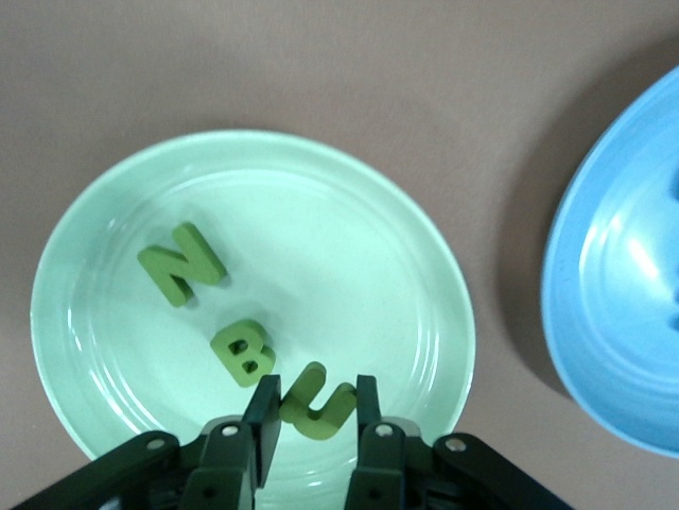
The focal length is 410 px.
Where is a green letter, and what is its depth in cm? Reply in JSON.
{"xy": [168, 268], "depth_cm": 19.0}
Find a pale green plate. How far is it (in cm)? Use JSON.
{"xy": [335, 260], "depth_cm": 19.4}
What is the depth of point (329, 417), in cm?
14.5
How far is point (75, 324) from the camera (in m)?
0.192
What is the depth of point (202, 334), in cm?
20.5
